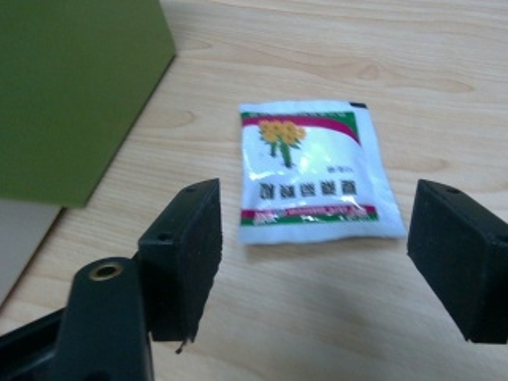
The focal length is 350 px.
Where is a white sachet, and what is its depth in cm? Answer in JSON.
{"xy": [311, 170], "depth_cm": 15.9}
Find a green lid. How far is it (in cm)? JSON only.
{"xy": [42, 88], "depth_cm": 13.1}
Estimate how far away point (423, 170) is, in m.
0.166
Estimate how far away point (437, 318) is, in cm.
13.0
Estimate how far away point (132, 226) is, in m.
0.158
